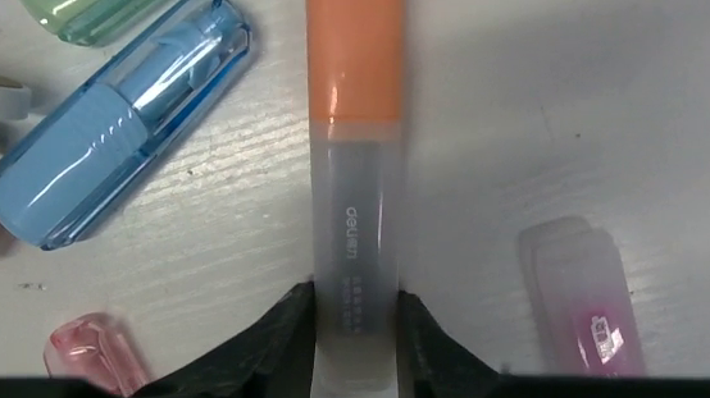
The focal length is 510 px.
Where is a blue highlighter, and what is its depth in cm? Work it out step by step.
Location: (51, 190)
Endpoints: (10, 231), (234, 7)
Span in pixels = √((234 − 10)² + (231 − 7)²) = 317 px
Real span ≈ 8.3 cm
Depth = focal length × real span / span in pixels = 510 × 8.3 / 317 = 13.4 cm
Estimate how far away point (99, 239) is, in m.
0.147
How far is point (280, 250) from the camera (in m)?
0.148
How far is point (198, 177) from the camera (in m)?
0.143
